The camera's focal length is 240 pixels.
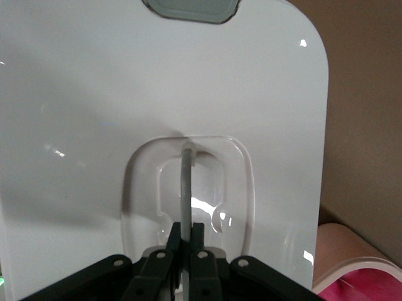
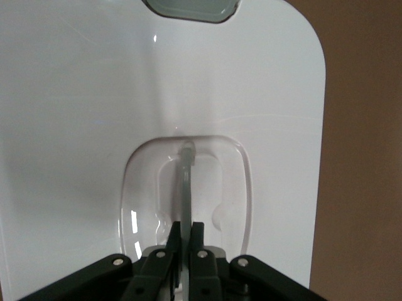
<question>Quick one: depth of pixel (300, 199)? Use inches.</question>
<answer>Approximately 8.4 in</answer>
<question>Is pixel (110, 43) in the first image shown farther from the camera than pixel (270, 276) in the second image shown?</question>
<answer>Yes</answer>
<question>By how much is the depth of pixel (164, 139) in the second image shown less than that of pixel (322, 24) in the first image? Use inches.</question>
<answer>7.7 in</answer>
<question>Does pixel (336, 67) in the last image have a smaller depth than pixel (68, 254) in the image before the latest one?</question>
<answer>No</answer>
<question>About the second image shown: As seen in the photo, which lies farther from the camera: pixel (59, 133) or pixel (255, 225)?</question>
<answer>Pixel (255, 225)</answer>
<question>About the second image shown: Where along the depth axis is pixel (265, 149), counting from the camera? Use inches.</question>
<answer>Approximately 7.8 in</answer>
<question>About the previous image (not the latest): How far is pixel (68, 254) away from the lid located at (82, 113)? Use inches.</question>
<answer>Approximately 4.0 in</answer>
